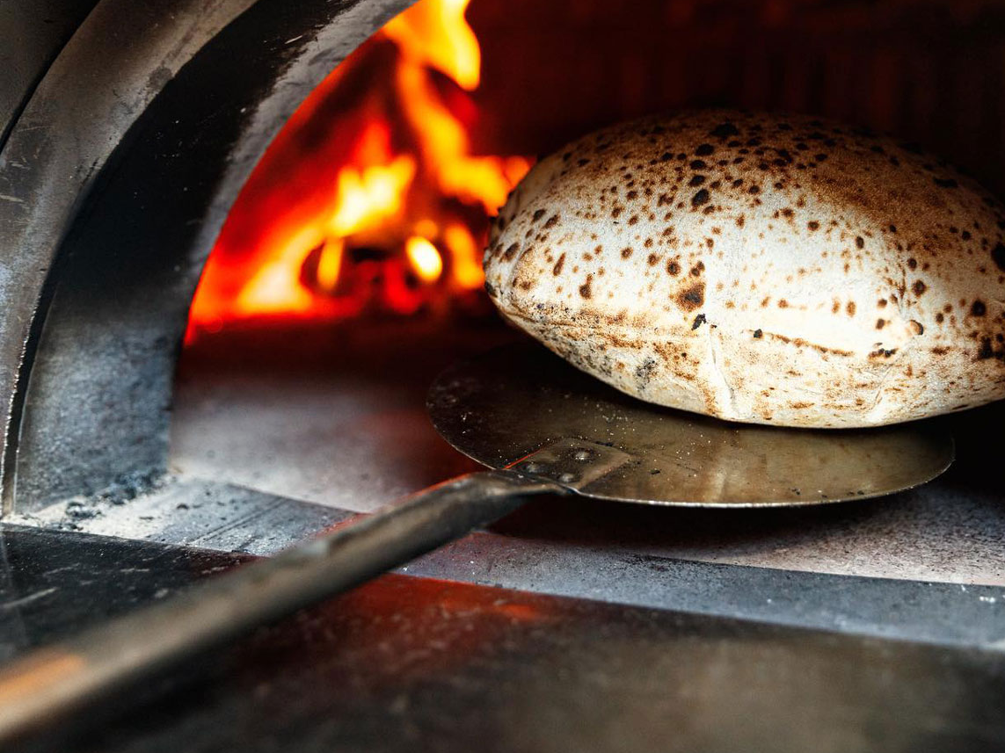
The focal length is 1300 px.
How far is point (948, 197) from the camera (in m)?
0.50
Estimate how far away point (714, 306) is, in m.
0.48
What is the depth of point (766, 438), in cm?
50.6
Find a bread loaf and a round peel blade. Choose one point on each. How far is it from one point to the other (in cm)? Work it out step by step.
Bread loaf: pixel (775, 271), depth ~ 47.4 cm
Round peel blade: pixel (664, 440), depth ~ 50.1 cm
Gap across the image ~ 7.6 cm
Depth gap = 50.1 - 47.4 = 2.7 cm
Straight-line distance = sqrt(gap across the image**2 + depth gap**2) = sqrt(7.6**2 + 2.7**2) = 8.1 cm
